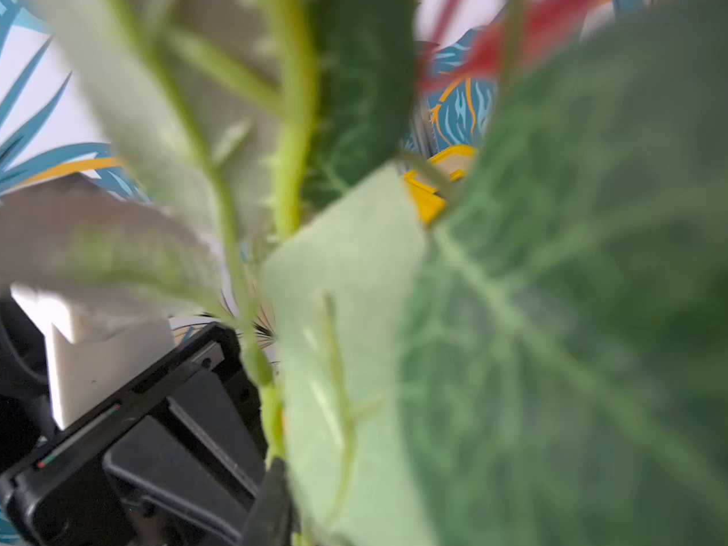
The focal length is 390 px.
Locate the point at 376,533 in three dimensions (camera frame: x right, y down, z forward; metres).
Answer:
(0.001, 0.038, 0.064)

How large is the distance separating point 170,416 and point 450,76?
2.338ft

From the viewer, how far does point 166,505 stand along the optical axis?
0.122 m

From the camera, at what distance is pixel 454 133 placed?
0.772 metres

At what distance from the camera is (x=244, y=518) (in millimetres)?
118

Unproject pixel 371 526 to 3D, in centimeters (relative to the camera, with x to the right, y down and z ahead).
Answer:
(0.1, 3.7, 6.4)

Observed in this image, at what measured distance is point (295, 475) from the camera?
0.078 m

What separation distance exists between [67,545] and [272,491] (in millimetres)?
104

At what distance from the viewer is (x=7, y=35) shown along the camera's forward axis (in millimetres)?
397

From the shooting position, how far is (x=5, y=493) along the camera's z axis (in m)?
0.116

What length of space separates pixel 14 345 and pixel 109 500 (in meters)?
0.089

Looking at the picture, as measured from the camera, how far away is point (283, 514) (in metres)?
0.074

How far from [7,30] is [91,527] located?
55.4 cm

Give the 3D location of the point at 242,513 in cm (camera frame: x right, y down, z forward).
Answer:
(-3.8, 6.9, 11.9)

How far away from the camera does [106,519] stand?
133 millimetres

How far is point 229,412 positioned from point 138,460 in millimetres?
33

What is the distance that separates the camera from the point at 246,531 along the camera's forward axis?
0.069 metres
